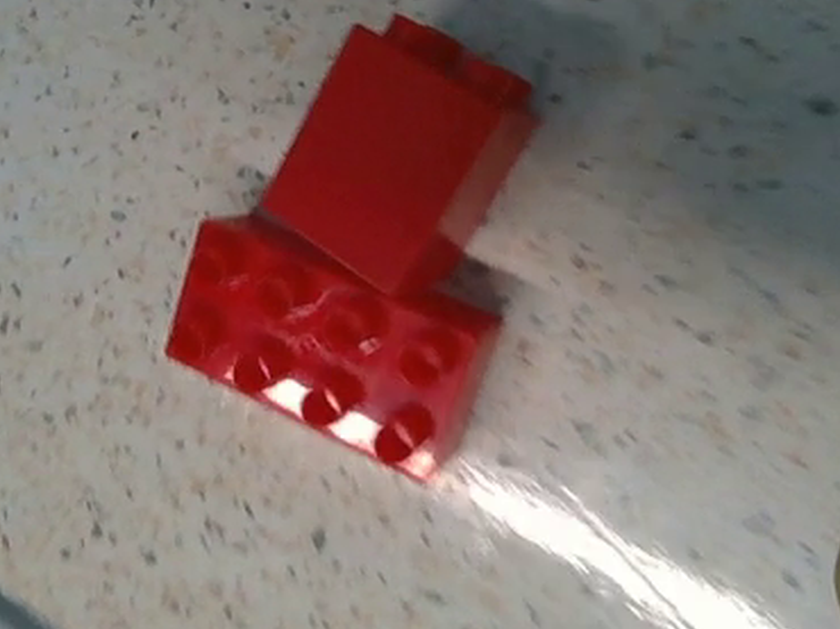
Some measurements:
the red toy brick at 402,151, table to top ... 3.1 centimetres
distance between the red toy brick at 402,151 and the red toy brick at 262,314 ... 4.7 centimetres
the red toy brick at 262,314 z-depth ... 17.6 centimetres
